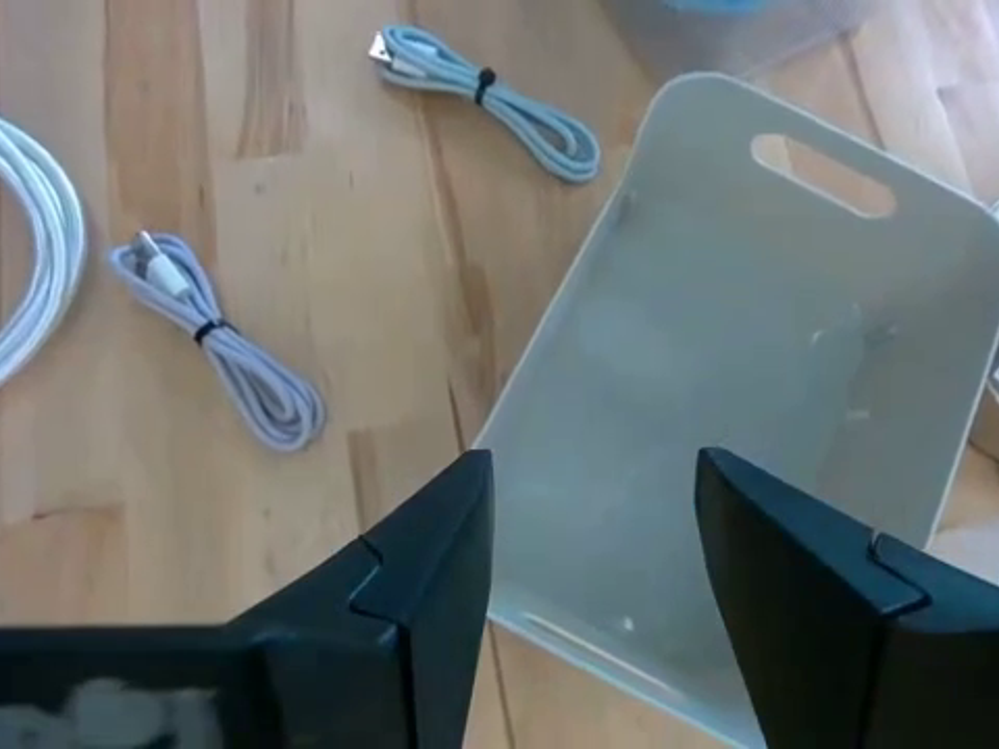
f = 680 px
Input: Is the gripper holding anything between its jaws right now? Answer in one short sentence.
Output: No, the black jaws are open and nothing is gripped between them.
Input: Estimate the distance between the fingertips and the white bin at 779,396. Say it as you would aloud.
Output: twenty centimetres
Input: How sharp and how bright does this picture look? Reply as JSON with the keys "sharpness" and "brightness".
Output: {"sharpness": "slightly soft", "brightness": "well lit"}
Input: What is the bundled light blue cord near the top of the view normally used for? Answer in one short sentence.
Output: It looks like a USB cable, which is normally used for charging devices or transferring data.
